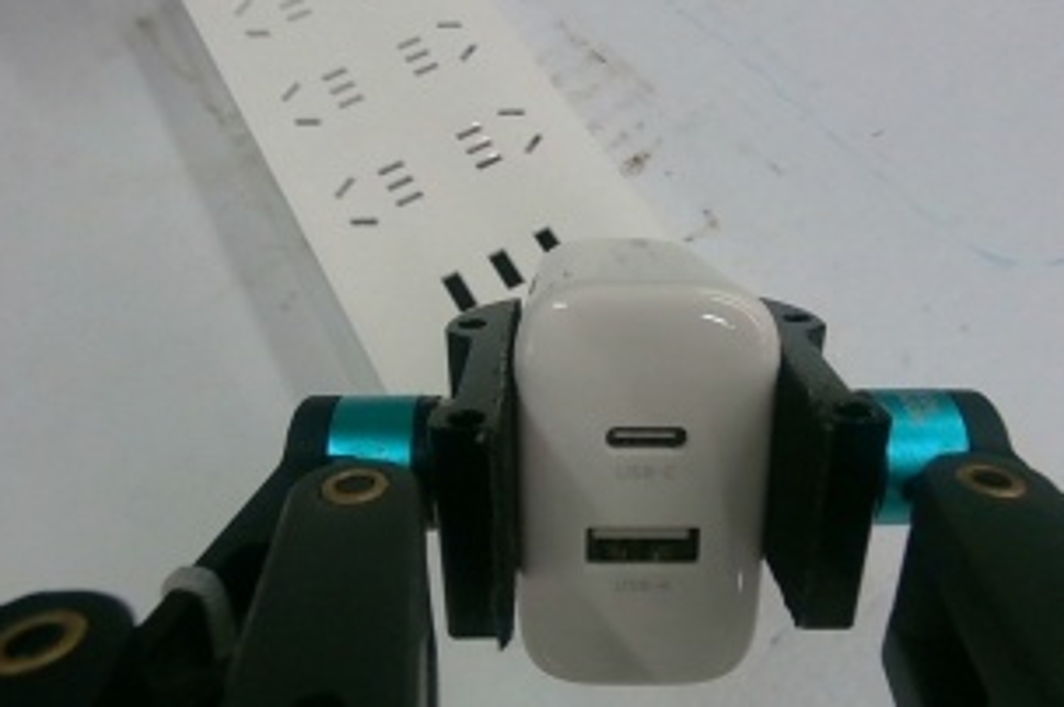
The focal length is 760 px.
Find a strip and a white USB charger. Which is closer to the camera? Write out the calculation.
Strip: at (404, 145), depth ≈ 22.2 cm
White USB charger: at (649, 474), depth ≈ 9.9 cm
Compare the depths: 9.9 < 22.2
Answer: white USB charger
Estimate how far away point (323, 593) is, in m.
0.06
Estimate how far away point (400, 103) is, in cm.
22.8
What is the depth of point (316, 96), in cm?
23.0
